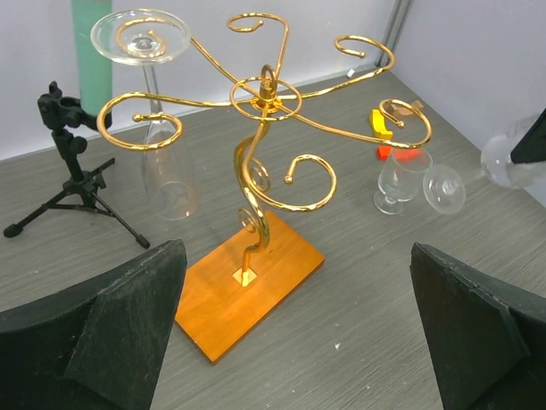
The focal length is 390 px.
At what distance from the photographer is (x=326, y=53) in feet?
2.866

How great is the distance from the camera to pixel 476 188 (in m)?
0.716

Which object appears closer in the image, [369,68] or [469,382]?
[469,382]

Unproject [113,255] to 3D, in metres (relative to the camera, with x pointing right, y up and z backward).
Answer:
(-0.223, -0.072, -0.561)

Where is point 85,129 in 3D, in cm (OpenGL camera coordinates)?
(-32.9, 13.2, -70.2)

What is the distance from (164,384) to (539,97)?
78.1cm

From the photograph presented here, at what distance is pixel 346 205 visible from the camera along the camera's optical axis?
2.158 ft

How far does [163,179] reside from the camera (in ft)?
1.384

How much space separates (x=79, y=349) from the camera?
0.273 feet

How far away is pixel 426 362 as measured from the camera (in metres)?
0.501

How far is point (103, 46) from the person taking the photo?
28.4cm

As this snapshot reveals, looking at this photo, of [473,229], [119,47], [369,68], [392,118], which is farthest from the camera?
[369,68]

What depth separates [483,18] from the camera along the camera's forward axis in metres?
0.720

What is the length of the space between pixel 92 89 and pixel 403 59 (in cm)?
76.3

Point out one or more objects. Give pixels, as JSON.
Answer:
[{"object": "wine glass rack", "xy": [265, 104]}]

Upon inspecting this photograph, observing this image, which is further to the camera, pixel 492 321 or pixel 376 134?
pixel 376 134

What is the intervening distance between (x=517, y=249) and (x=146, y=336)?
691 millimetres

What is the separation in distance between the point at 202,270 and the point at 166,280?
0.414m
